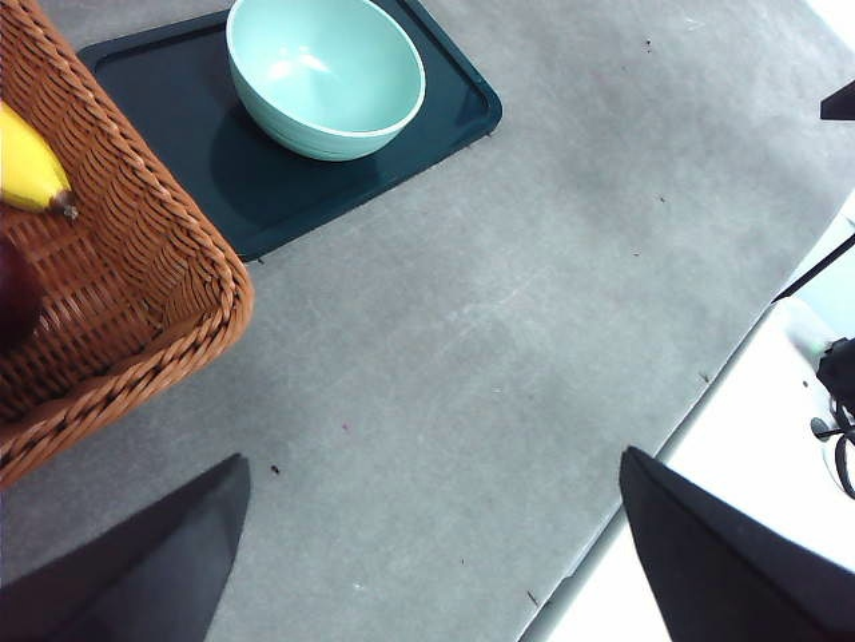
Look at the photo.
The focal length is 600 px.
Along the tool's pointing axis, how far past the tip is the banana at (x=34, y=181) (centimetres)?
Approx. 18.1 centimetres
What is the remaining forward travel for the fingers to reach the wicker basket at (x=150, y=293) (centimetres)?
Approx. 19.2 centimetres
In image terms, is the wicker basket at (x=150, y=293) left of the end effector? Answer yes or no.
Yes
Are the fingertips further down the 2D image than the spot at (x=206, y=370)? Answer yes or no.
Yes
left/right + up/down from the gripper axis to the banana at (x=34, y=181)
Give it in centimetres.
Left 18.7 centimetres; up 3.3 centimetres
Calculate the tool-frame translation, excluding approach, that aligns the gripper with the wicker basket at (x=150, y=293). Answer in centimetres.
Left 14.8 centimetres; down 2.5 centimetres
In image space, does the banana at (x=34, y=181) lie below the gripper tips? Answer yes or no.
No
